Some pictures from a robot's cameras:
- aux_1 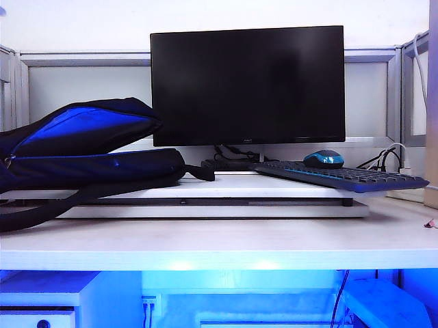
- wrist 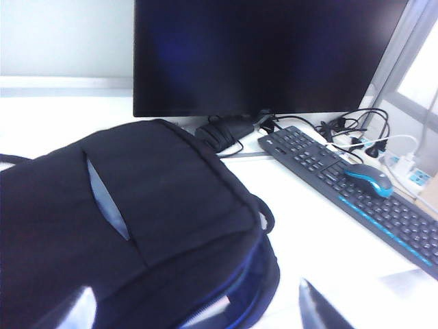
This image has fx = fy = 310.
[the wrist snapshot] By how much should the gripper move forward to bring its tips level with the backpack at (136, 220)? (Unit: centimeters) 19.0 cm
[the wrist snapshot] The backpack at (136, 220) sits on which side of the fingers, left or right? left
